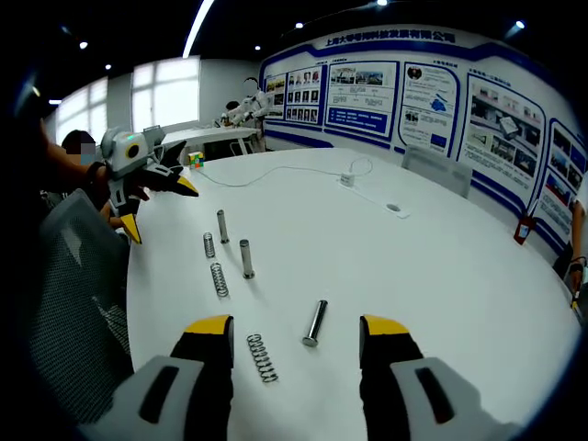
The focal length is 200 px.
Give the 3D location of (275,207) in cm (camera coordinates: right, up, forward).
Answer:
(-5.0, 4.4, 42.6)

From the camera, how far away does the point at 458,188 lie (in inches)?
30.12

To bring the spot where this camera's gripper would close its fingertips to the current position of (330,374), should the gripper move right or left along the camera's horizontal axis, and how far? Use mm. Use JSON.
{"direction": "right", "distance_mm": 28}

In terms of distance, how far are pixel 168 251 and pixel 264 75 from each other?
496.5cm

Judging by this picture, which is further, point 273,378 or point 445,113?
point 445,113

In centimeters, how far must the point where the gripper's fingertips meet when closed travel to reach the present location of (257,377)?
9.4

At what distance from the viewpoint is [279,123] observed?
369.2 cm

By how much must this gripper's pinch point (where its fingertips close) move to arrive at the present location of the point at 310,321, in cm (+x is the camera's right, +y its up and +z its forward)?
(1.0, -4.6, 7.8)

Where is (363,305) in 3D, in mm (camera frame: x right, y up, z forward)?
(84, -100, 223)

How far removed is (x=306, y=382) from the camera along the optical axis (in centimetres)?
14.0

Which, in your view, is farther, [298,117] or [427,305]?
[298,117]

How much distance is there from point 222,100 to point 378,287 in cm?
490.5

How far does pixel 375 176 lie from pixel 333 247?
1.653ft

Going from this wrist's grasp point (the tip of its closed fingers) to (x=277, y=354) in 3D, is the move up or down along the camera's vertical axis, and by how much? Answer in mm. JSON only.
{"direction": "down", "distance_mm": 68}

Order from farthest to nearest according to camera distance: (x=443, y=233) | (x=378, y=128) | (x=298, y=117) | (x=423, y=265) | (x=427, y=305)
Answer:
(x=298, y=117) > (x=378, y=128) > (x=443, y=233) > (x=423, y=265) > (x=427, y=305)

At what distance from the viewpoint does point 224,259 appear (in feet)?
0.91

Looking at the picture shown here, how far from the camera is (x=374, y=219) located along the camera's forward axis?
41.1cm

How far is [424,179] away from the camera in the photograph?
813 mm

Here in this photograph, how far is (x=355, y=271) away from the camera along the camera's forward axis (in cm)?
27.5

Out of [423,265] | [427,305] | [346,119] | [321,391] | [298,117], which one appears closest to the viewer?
[321,391]

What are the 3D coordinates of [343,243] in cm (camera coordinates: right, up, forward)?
(7.9, -3.0, 32.8)

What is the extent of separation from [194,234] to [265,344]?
0.790 feet

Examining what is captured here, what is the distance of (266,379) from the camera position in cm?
14.0

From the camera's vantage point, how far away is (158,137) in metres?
2.55

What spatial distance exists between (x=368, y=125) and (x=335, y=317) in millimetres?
2528

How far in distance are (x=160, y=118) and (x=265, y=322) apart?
477.2cm

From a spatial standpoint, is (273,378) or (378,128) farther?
(378,128)
